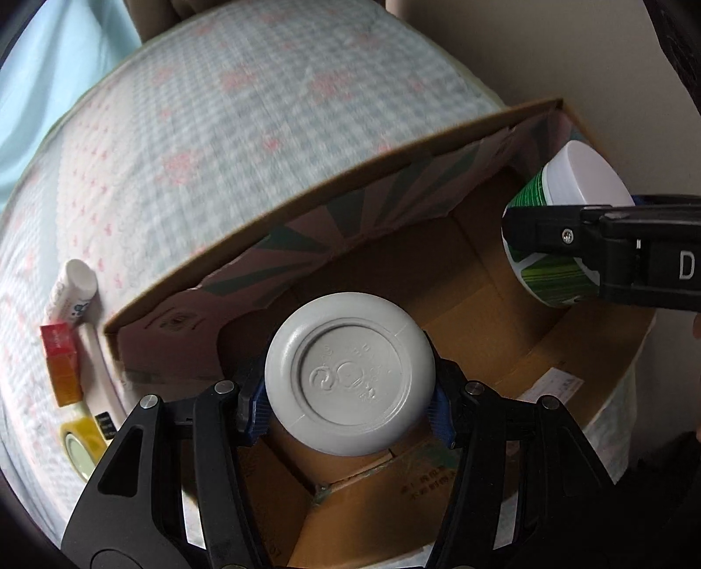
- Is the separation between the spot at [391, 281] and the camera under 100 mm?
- No.
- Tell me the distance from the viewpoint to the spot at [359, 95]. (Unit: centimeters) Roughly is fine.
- 22 cm.
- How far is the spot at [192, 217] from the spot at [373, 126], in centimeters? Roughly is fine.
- 18 cm.
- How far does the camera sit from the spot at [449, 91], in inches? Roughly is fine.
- 9 in.
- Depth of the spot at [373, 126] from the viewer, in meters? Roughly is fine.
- 0.22 m.
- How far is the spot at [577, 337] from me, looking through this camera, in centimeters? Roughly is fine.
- 14 cm.
